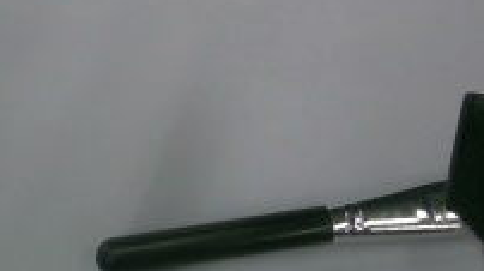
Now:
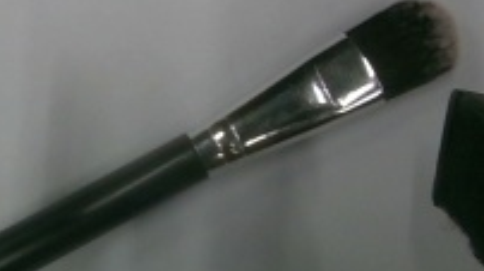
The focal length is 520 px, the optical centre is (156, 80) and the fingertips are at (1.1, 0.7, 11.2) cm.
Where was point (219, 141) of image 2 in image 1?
[348, 218]
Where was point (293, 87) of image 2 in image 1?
[408, 198]
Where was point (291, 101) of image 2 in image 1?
[404, 207]
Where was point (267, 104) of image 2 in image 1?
[388, 203]
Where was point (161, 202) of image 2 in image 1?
[294, 248]
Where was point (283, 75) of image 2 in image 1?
[403, 189]
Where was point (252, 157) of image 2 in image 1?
[371, 238]
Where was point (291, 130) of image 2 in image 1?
[402, 228]
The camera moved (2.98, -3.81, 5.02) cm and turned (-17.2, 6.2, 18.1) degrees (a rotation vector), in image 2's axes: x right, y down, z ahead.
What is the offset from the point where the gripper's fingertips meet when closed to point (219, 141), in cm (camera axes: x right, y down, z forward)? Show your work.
Match in image 1: (348, 218)
Lens distortion: small
Corrected for the turn = (348, 218) rotated by (17.2, -6.2, -18.1) degrees = (292, 5)
Parallax in y = 5 - 141 = -136 px
Pixels from centre = 5 - 80 = -75 px
Depth = (focal length * move down - pixels from centre * move ahead) / parallax = (520 * (-3.81) - (-75) * 5.02) / (-136) = (-1981.2 - (-376.5)) / (-136) = -1604.7 / (-136) = 11.8 cm
Right of the camera = (x - centre x) * depth / focal length = (219 - 156) * 11.8 / 520 = 1.4 cm
Down from the camera = (y - centre y) * depth / focal length = (141 - 80) * 11.8 / 520 = 1.4 cm
From the fingertips = (right, down, depth) - fingertips = (1.4, 1.4, 11.8) - (1.1, 0.7, 11.2) = (0.3, 0.7, 0.6) cm
Between the fingers? yes
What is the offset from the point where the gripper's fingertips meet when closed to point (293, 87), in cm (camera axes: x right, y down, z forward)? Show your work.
Match in image 1: (408, 198)
Lens distortion: small
Corrected for the turn = (408, 198) rotated by (17.2, -6.2, -18.1) degrees = (341, -31)
Parallax in y = -31 - 87 = -118 px
Pixels from centre = -31 - 80 = -111 px
Depth = (focal length * move down - pixels from centre * move ahead) / parallax = (520 * (-3.81) - (-111) * 5.02) / (-118) = (-1981.2 - (-557.22)) / (-118) = -1423.98 / (-118) = 12.1 cm
Right of the camera = (x - centre x) * depth / focal length = (293 - 156) * 12.1 / 520 = 3.2 cm
Down from the camera = (y - centre y) * depth / focal length = (87 - 80) * 12.1 / 520 = 0.2 cm
From the fingertips = (right, down, depth) - fingertips = (3.2, 0.2, 12.1) - (1.1, 0.7, 11.2) = (2.1, -0.5, 0.9) cm
Between the fingers? maybe
